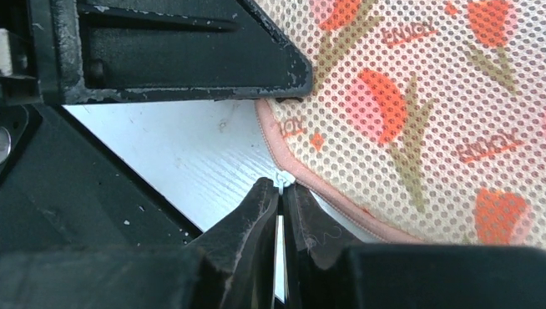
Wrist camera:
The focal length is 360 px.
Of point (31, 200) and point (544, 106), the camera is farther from point (31, 200).
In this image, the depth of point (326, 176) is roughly 12.5cm.
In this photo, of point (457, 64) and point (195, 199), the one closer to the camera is point (457, 64).
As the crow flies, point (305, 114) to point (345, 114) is 1.4cm.
